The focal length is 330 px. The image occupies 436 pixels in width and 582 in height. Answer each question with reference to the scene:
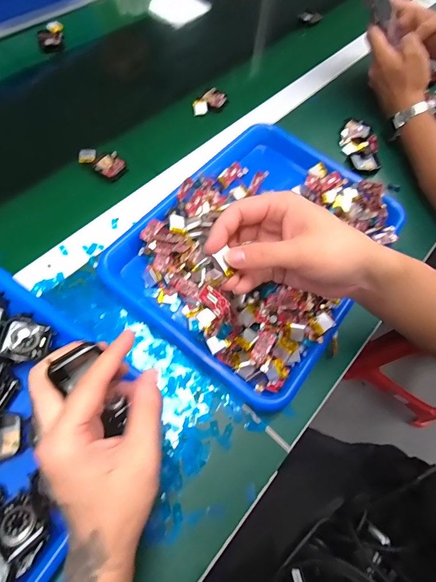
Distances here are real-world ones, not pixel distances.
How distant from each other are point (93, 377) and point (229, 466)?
6.87 inches

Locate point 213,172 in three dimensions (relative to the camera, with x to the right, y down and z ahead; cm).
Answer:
(-0.6, -15.4, 43.2)

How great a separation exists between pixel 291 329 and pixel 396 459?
0.347 meters

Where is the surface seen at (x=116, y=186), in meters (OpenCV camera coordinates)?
(-0.155, -0.159, 0.508)

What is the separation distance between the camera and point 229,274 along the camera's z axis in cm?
25.5

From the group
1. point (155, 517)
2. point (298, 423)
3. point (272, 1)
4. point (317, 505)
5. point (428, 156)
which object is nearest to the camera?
point (155, 517)

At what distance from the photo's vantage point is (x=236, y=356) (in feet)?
1.108

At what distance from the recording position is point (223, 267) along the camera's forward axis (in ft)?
0.831

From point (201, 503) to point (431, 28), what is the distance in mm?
726

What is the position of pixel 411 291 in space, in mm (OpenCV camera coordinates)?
(158, 0, 272)

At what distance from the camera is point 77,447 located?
196 mm

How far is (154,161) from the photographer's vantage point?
50.5cm

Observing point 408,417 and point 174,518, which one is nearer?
point 174,518

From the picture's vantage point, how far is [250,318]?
346 mm

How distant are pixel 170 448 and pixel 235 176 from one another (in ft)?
1.114

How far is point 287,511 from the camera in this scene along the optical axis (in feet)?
1.262

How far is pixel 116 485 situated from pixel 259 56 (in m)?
1.301

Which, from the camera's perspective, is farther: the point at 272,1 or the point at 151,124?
the point at 272,1

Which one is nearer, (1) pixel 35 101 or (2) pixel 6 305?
(2) pixel 6 305

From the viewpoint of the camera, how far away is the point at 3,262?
0.478 metres

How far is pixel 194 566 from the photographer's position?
0.280m

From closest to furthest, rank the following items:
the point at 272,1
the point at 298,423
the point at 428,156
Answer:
the point at 298,423
the point at 428,156
the point at 272,1

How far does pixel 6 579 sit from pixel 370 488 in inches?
14.89
